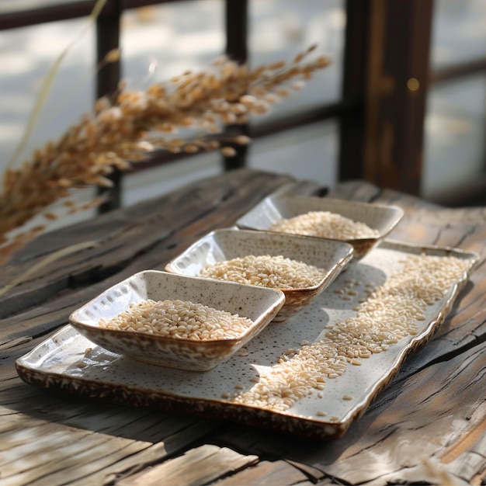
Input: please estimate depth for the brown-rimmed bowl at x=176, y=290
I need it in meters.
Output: 0.660 m
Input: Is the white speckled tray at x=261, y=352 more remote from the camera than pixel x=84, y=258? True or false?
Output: false
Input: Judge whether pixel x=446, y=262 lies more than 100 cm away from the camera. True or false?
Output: false
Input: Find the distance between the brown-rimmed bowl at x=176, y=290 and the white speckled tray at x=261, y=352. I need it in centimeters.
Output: 5.9 cm
